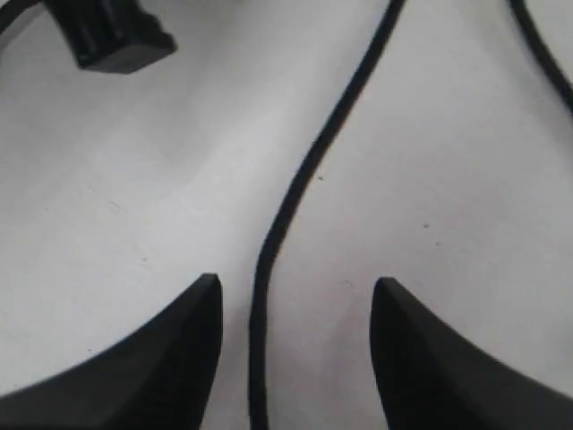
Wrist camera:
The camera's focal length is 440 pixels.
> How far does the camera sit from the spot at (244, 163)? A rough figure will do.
0.20 meters
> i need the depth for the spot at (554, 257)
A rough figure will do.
0.20 meters
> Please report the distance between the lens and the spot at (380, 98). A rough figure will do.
0.21 meters
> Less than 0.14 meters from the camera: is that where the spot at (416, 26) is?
no
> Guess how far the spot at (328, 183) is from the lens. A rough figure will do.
0.20 meters
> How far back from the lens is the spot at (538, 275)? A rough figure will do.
0.20 meters
